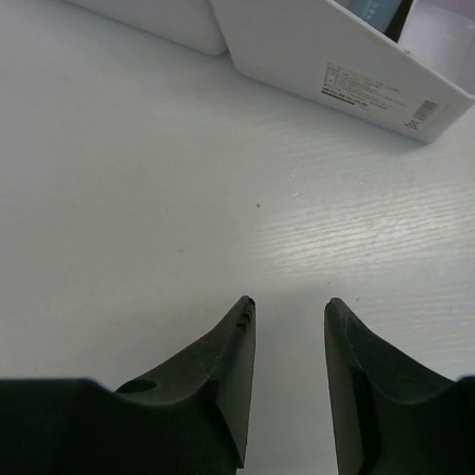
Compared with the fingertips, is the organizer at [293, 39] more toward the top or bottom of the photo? Top.
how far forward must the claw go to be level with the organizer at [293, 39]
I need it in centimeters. 12.9 centimeters.
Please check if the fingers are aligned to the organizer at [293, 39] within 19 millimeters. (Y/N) N.
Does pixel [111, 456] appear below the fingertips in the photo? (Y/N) Y.
